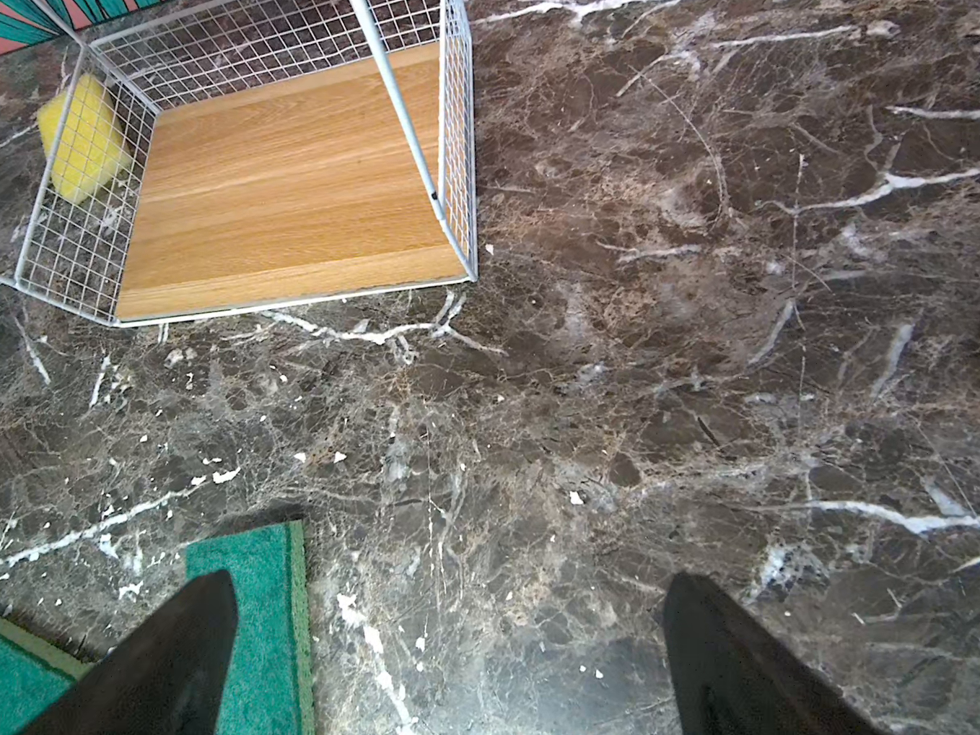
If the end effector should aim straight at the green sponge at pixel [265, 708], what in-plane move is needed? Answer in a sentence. Go 99 mm to the left and 208 mm down.
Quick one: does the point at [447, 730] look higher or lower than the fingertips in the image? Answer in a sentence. In the image, the point at [447, 730] appears lower than the fingertips.
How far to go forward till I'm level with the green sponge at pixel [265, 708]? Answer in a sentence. The green sponge at pixel [265, 708] is 87 mm ahead.
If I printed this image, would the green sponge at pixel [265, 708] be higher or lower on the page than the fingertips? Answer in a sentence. The green sponge at pixel [265, 708] is lower in the image.
